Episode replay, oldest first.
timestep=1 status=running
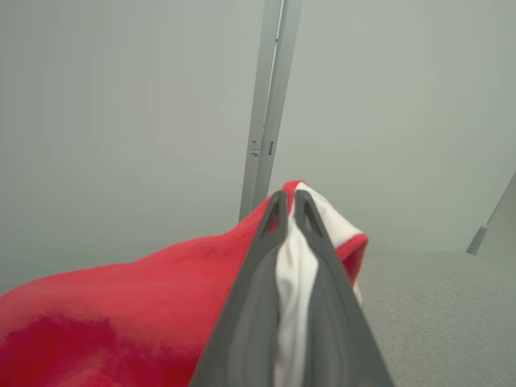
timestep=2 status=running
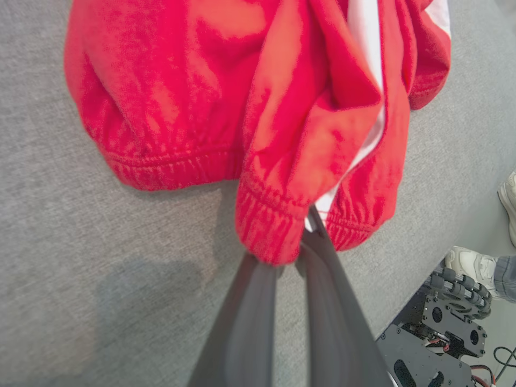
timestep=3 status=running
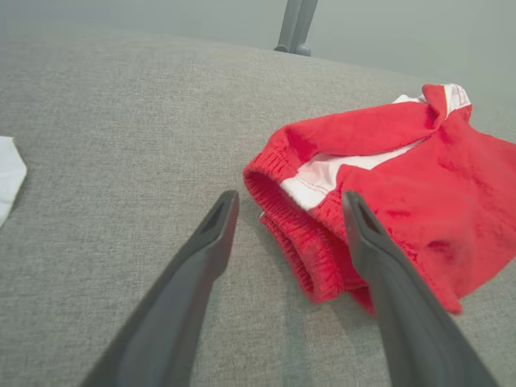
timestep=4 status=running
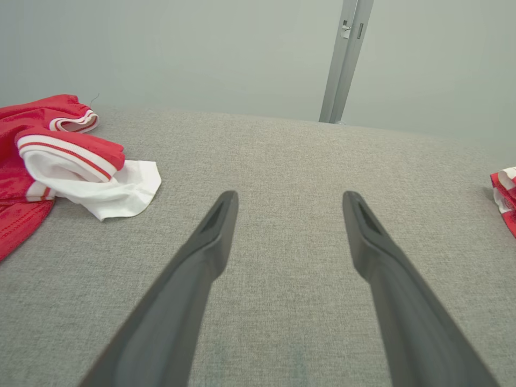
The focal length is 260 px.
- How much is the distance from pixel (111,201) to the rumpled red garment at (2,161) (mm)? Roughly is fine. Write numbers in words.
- one hundred one millimetres
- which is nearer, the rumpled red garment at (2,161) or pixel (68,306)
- pixel (68,306)
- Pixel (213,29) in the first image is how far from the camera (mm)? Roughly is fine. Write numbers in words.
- four hundred fifty-two millimetres
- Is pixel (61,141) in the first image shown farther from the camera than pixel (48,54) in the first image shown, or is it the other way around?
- pixel (61,141) in the first image shown
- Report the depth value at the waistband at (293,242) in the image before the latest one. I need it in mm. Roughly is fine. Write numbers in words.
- one hundred forty-three millimetres
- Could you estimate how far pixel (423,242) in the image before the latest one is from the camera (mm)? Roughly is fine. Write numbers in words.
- one hundred forty-eight millimetres
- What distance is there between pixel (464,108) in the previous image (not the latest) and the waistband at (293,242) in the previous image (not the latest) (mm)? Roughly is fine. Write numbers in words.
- two hundred fifty-four millimetres
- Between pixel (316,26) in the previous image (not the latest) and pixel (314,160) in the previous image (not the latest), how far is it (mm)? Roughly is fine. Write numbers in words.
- five hundred sixty-three millimetres
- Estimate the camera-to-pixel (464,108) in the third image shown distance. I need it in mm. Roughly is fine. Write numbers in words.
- two hundred fifty-two millimetres
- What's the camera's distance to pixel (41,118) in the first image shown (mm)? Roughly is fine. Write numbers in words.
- four hundred sixty-four millimetres
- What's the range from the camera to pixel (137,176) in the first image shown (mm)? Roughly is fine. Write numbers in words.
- five hundred thirty-eight millimetres
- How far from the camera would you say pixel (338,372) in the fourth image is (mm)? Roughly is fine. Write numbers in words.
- one hundred fifty-four millimetres
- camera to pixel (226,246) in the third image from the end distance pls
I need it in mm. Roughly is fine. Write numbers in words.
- one hundred twenty-eight millimetres
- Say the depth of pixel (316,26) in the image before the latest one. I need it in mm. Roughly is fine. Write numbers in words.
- five hundred ninety-five millimetres
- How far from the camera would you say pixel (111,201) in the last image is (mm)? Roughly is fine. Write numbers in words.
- two hundred twenty-one millimetres
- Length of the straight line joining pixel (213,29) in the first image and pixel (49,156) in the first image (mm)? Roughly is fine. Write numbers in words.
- three hundred seventy-one millimetres
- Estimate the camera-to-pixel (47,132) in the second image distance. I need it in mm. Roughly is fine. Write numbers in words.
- one hundred seven millimetres
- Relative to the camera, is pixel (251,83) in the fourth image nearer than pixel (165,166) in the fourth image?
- no
